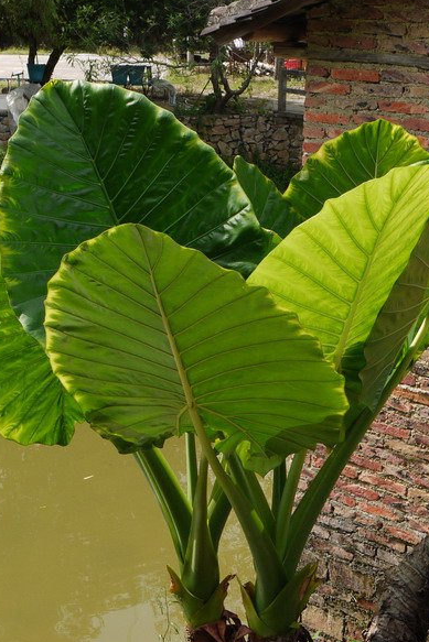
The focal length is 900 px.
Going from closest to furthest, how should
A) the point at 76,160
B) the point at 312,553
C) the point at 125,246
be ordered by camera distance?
the point at 125,246, the point at 76,160, the point at 312,553

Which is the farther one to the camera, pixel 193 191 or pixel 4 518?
pixel 4 518

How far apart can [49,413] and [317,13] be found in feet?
8.74

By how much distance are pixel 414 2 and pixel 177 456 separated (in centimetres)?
511

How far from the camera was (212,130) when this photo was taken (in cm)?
1615

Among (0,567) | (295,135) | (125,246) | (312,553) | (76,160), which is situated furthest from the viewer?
(295,135)

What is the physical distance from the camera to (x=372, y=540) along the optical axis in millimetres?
4939

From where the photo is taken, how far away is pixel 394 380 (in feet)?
9.75

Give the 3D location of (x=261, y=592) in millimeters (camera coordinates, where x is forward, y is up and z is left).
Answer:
(3075, -908, -159)

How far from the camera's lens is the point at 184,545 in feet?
10.4

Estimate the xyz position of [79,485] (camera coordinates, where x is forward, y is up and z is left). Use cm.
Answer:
(756, -135, 111)

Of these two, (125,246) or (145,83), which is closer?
(125,246)

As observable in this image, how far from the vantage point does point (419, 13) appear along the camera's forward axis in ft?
14.2

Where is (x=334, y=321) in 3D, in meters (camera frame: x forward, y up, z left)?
(2.60, 0.00, -0.35)

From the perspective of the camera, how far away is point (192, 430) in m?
2.63

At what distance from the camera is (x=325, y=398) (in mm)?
2389

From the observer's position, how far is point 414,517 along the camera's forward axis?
4.78 m

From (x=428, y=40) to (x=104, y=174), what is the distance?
7.58 ft

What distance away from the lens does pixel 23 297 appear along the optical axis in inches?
105

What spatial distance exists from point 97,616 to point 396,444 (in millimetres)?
2473

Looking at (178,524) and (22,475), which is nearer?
(178,524)

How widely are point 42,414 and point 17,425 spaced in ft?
0.32

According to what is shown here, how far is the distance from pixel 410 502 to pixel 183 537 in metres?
1.97
